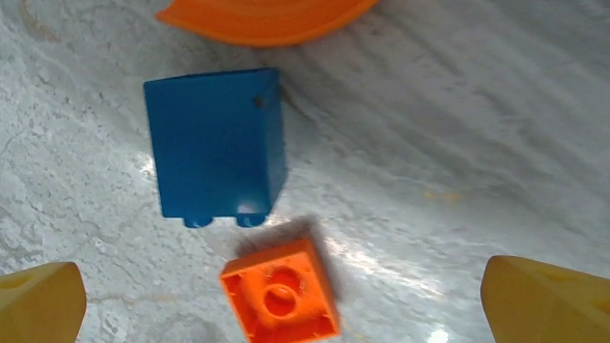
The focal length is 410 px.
Straight-line range from the fingertips to the blue lego at column 214, row 121: 43mm.
